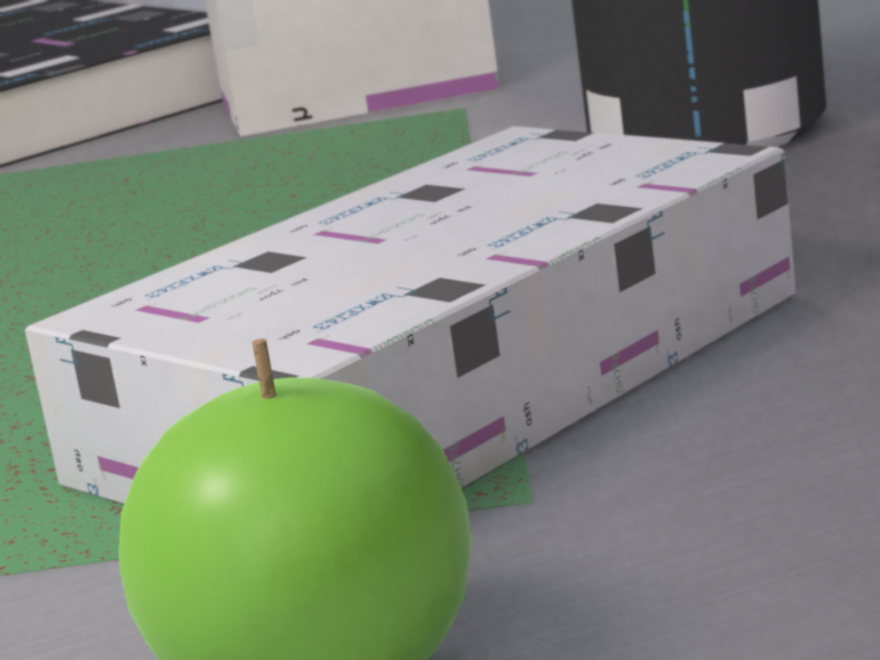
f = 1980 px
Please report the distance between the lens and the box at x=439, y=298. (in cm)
about 42.8 cm

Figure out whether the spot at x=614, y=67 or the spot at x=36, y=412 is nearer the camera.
the spot at x=36, y=412

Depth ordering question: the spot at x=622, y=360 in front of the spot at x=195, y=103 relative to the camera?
yes

